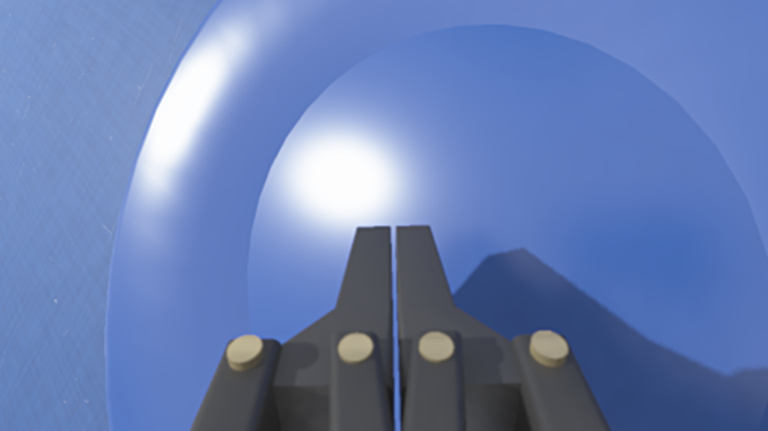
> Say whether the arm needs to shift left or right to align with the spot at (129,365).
Left
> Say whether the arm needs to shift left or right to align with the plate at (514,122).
Right
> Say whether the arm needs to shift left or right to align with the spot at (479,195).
Right
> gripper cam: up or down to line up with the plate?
Up
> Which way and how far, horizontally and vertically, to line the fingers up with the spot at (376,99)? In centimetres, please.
Left by 0.5 centimeters and up by 2.5 centimeters
